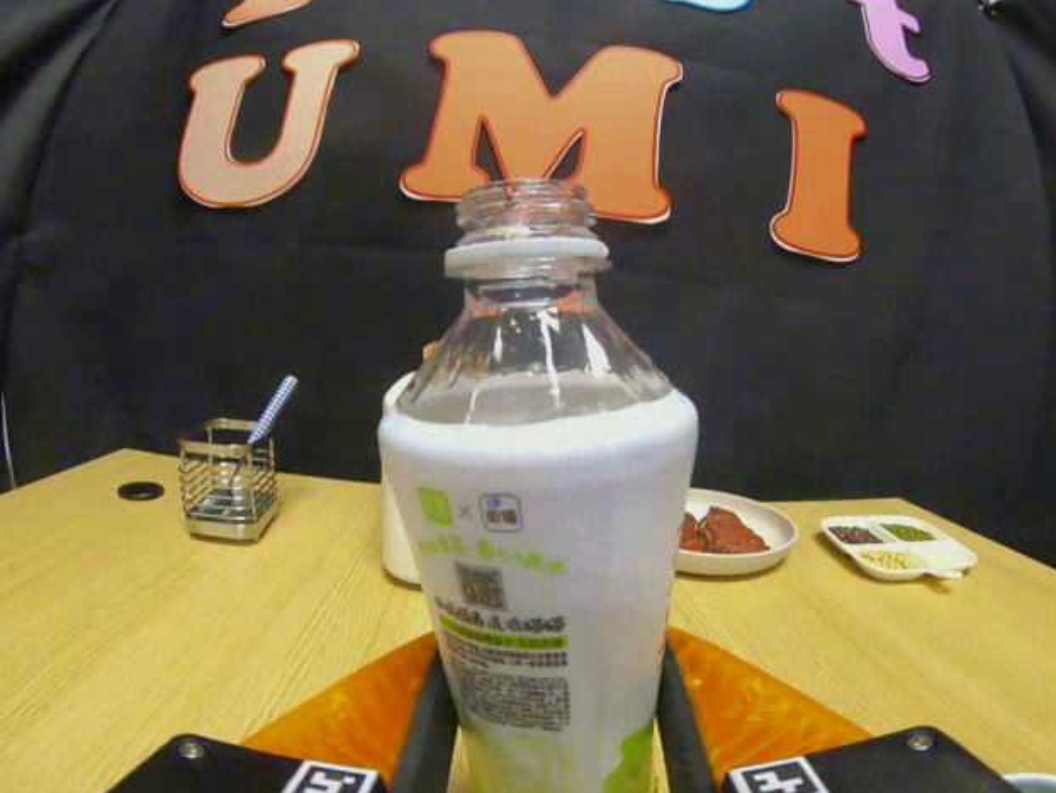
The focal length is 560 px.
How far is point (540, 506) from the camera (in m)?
0.084
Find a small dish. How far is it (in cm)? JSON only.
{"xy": [698, 562], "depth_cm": 37.8}
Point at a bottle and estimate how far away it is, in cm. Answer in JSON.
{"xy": [539, 427], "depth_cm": 8.4}
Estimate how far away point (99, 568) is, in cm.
25.4
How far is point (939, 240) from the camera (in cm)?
72.5
